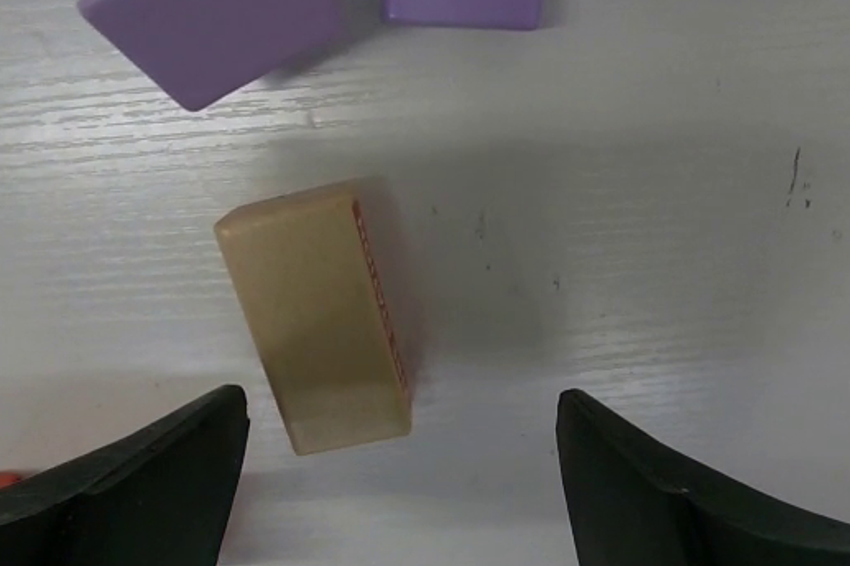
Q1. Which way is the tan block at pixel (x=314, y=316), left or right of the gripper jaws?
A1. Should be left.

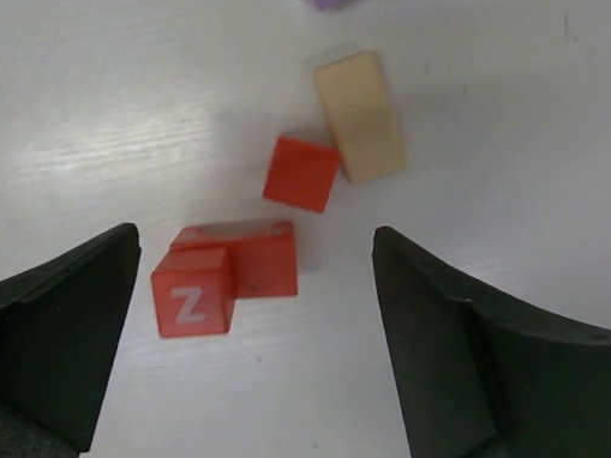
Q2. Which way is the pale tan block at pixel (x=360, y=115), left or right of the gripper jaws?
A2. Should be right.

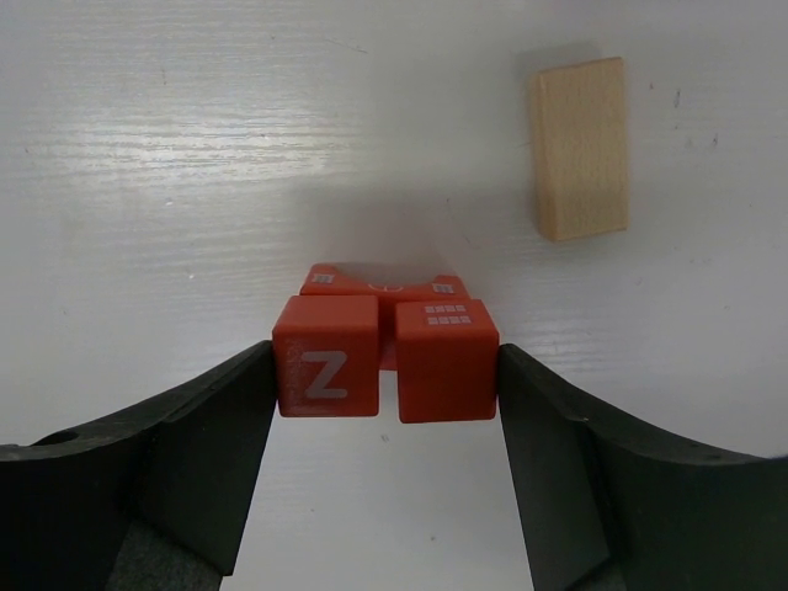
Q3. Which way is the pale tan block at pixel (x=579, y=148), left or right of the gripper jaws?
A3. Should be right.

